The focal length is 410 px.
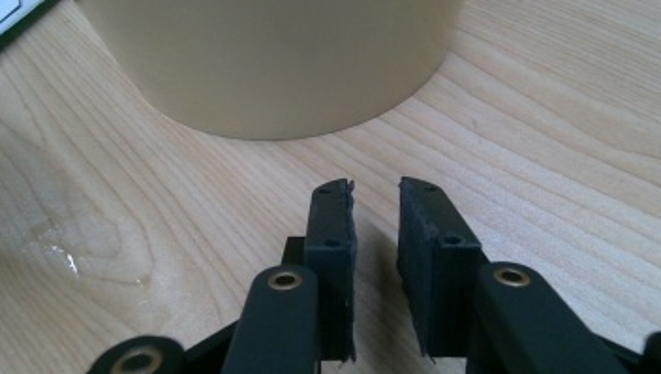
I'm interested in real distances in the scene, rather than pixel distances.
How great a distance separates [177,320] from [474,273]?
76 millimetres

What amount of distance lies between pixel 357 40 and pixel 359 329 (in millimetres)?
75

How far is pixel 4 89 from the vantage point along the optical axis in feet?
0.513

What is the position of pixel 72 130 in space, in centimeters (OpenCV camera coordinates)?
(-9.0, -2.0, 14.3)

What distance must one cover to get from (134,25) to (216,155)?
0.045 metres

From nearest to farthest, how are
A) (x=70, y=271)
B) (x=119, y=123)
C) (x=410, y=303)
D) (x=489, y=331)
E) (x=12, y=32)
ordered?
1. (x=489, y=331)
2. (x=410, y=303)
3. (x=70, y=271)
4. (x=119, y=123)
5. (x=12, y=32)

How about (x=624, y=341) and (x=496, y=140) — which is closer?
(x=624, y=341)

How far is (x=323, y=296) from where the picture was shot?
0.070 m

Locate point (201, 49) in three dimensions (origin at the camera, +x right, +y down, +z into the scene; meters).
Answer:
(-0.033, -0.035, 0.104)

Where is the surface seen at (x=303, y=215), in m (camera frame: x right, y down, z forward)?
(-0.008, 0.008, 0.120)

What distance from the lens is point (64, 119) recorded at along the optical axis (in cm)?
14.6

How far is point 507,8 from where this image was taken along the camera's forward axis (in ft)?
0.541

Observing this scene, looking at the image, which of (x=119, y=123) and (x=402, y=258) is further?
(x=119, y=123)

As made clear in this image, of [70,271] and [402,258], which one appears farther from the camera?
[70,271]

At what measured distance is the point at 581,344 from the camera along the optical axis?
0.168 ft

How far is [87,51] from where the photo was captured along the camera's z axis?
0.166 metres

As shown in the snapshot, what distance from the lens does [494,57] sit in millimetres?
150

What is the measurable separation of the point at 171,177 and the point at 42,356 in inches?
2.24

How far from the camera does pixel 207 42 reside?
10.2cm

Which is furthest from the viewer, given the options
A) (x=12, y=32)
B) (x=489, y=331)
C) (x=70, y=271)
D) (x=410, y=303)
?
(x=12, y=32)

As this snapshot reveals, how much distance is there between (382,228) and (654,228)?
7.6 centimetres

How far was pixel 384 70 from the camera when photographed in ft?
0.401

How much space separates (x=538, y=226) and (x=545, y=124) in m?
0.039
